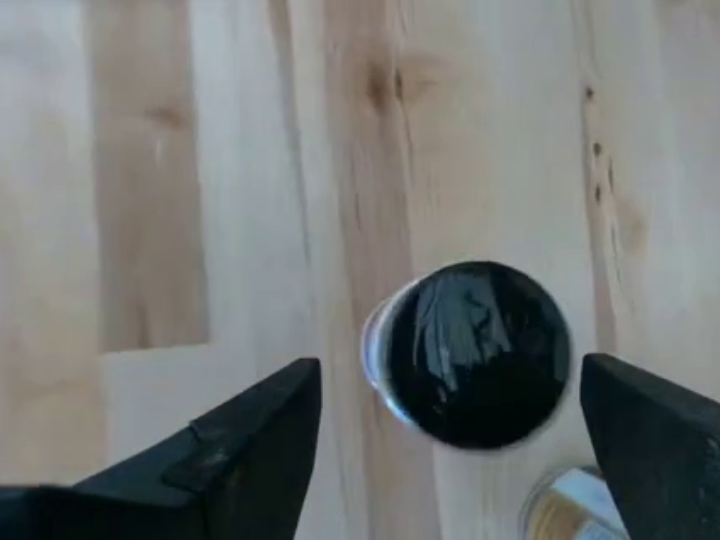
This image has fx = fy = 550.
### Compute the depth of the point at <33, 277> in camera coordinates. Tell me briefly.
It's roughly 23 cm from the lens.

### Guess how far the point at <135, 225> is from the lens. Tell me briefly.
Depth: 24 cm.

### I'd like the distance from the camera to the point at <491, 63>. Tell me briefly.
It's roughly 25 cm from the lens.

### What's the distance to the point at <525, 338> from the camera position? Tell me briefly.
I'd say 12 cm.

### Estimate the real-world distance between the point at <491, 63> and the point at <157, 241>. Tell me briefly.
Around 17 cm.

### how far away is the point at <157, 241> from the camera in this shot
Tell me briefly.
Maybe 24 cm.

### how far away is the point at <690, 202> from the camera in this shot
Tell me briefly.
The camera is 25 cm from the point at <690, 202>.

